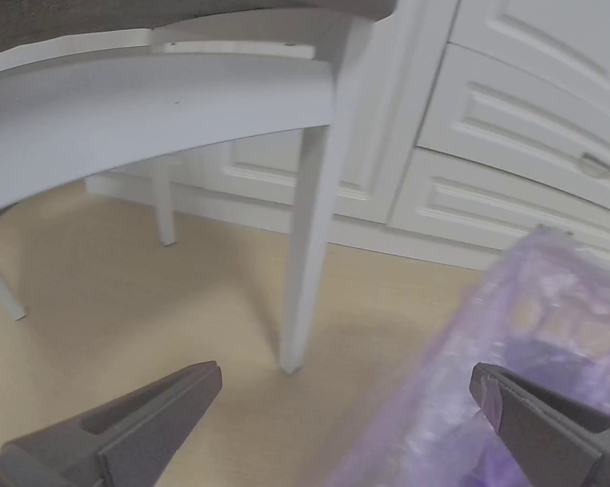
distance from the spot at x=297, y=438 to the spot at x=260, y=205? Use mm. Leave out the unit.
444
Which is closest to the camera between the spot at x=260, y=205 and the spot at x=319, y=475?
spot at x=319, y=475
What's the straight distance from the spot at x=272, y=262 over to the spot at x=319, y=475? Use mm. Leave out the unit.
383
Work out which of the spot at x=297, y=438 and the spot at x=532, y=173 is closer to the camera.
spot at x=297, y=438
Compute the depth of the spot at x=286, y=442 in camera coordinates. Use mm. Leave out the unit.
312
What's the length of the vector from the spot at x=286, y=442 to the spot at x=532, y=173? Use mm. Leave out the unit.
619
